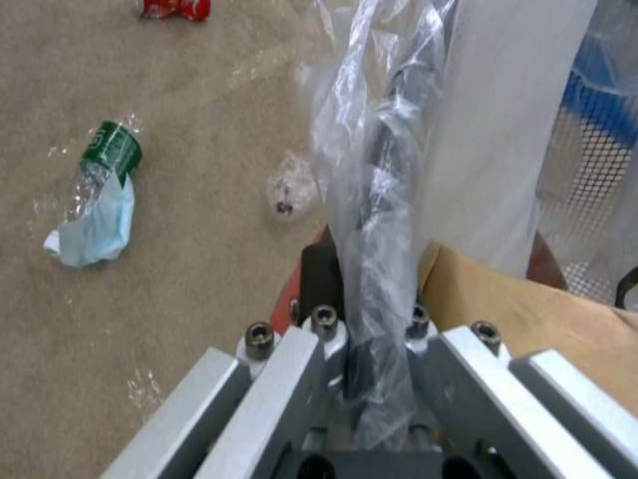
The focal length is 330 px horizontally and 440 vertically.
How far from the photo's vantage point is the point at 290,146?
0.612 m

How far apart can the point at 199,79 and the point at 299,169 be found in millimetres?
238

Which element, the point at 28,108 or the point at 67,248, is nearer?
the point at 67,248

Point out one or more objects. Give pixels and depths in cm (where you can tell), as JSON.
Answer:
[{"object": "green label", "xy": [106, 160], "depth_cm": 42.9}, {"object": "clear scrap", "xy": [293, 189]}, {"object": "blue mask", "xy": [97, 230], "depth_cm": 40.0}]

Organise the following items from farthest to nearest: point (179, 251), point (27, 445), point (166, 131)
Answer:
point (166, 131), point (179, 251), point (27, 445)

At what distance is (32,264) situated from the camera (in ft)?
1.356

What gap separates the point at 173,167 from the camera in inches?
20.57

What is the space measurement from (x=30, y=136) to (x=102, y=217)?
0.192 m

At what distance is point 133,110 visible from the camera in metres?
0.539

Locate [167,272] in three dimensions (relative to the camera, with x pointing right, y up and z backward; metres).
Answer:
(-0.214, -0.035, -0.461)

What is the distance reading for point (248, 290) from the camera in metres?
0.487

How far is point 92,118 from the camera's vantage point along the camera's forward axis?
51.3 centimetres

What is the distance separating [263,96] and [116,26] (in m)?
0.280

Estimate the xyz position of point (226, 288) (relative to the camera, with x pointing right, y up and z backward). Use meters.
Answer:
(-0.134, -0.054, -0.479)

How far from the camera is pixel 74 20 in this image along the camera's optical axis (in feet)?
1.873

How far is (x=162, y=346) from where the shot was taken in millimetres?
425

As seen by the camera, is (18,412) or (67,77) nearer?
(18,412)

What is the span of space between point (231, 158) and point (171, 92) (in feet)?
0.472
